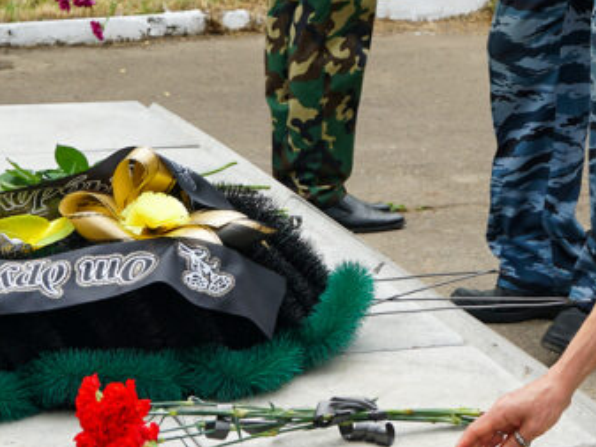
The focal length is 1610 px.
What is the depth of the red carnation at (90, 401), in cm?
235.4
